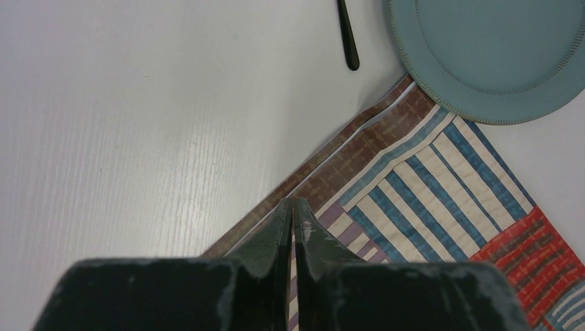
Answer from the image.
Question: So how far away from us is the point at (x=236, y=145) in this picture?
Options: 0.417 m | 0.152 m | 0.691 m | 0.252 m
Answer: 0.252 m

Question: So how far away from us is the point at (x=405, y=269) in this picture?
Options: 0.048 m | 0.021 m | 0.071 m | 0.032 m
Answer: 0.032 m

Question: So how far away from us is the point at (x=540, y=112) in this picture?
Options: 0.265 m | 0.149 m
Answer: 0.265 m

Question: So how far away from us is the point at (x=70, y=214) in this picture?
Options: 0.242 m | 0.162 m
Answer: 0.242 m

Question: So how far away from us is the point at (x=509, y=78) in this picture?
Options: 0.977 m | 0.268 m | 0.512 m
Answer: 0.268 m

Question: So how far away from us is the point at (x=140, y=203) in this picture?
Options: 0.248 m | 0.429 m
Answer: 0.248 m

